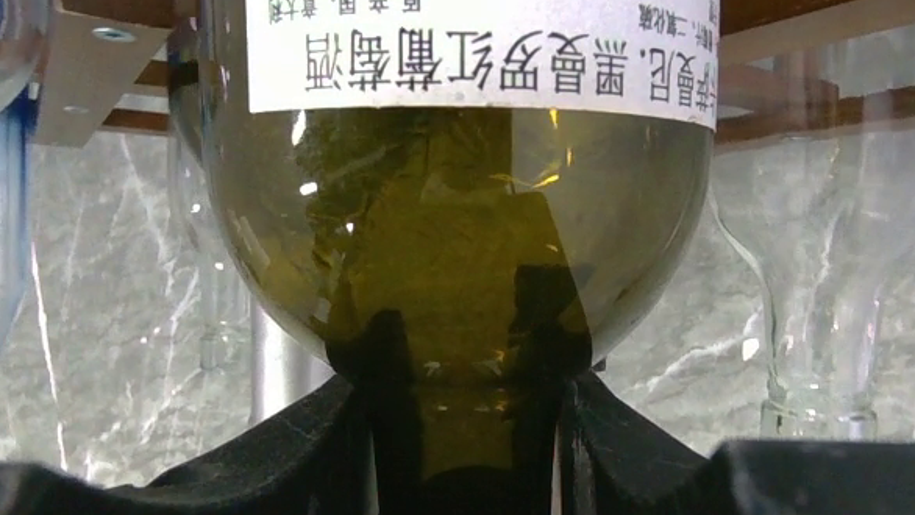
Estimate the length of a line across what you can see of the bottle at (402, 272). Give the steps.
Real size: about 5.9 cm
Edge pixels: (242, 272), (672, 272)
Size in the image = 672 - 242 = 430 px
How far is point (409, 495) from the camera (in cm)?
9.9
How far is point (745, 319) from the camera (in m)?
0.323
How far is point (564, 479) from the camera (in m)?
0.103
